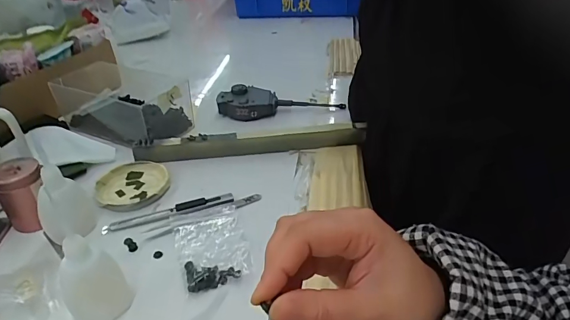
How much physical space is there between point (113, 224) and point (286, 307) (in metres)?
0.27

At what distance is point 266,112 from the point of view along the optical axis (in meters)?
0.58

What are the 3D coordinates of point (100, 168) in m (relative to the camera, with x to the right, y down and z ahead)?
(-0.231, 0.010, 0.496)

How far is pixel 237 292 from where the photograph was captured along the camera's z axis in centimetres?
33.2

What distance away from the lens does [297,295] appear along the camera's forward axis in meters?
0.21

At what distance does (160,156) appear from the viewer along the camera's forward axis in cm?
49.0

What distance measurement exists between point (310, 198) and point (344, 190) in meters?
0.04

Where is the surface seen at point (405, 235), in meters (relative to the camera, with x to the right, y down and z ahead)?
(0.084, 0.053, 0.277)

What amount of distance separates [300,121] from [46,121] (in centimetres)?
36.9

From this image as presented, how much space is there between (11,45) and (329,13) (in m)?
0.72

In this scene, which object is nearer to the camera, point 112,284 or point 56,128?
point 112,284

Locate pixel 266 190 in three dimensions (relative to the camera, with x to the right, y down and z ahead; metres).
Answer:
(-0.020, 0.034, 0.446)

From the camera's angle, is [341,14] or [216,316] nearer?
[216,316]

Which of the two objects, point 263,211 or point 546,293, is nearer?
point 546,293

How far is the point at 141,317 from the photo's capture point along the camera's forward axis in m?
0.32

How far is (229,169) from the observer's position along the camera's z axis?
1.580 ft

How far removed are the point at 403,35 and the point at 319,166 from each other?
0.650ft

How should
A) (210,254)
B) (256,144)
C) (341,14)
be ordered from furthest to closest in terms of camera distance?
1. (341,14)
2. (256,144)
3. (210,254)

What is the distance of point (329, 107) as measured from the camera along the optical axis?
0.59 meters

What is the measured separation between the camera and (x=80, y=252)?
28.5 centimetres

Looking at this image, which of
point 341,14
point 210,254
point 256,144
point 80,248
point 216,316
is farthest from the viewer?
point 341,14

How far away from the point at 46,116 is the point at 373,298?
1.791 feet

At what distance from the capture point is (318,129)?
50.0 centimetres
